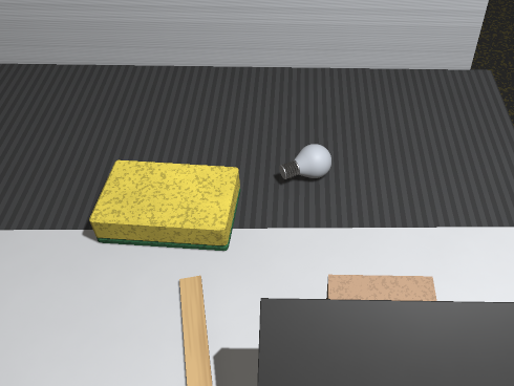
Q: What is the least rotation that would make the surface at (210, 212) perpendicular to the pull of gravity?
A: 0°
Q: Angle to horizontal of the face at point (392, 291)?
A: 0°
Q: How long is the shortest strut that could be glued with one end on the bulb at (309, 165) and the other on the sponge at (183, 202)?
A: 0.038 metres
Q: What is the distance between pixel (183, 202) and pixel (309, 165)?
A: 0.115 metres
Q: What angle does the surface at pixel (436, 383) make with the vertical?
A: 58°
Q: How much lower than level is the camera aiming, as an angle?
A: 47°
